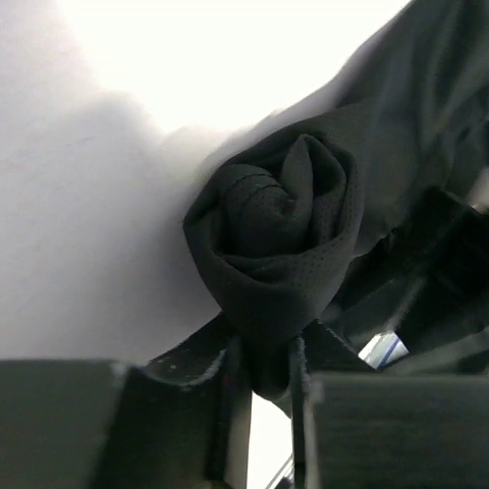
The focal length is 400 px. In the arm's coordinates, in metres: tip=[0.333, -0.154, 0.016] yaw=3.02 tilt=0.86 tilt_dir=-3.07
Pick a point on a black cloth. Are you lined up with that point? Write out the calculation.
Black cloth: at (305, 203)
Spot straight below the gripper: (256, 281)
Offset right in the picture ~ -0.002 m
Offset up in the picture ~ 0.050 m
Picture right, in the arm's axes = (cos(yaw), sin(yaw)) = (cos(3.02), sin(3.02)) = (-0.993, 0.121)
Picture up, in the arm's axes = (-sin(yaw), cos(yaw)) = (-0.121, -0.993)
Move = offset right * picture right + offset up * picture up = -0.002 * (-0.993, 0.121) + 0.050 * (-0.121, -0.993) = (-0.004, -0.050) m
New position = tip + move = (0.333, -0.154) + (-0.004, -0.050) = (0.329, -0.204) m
Length of the move = sqrt((-0.004)**2 + (-0.050)**2) = 0.050 m
Lined up (within 0.02 m)? 0.050 >= 0.02, so no
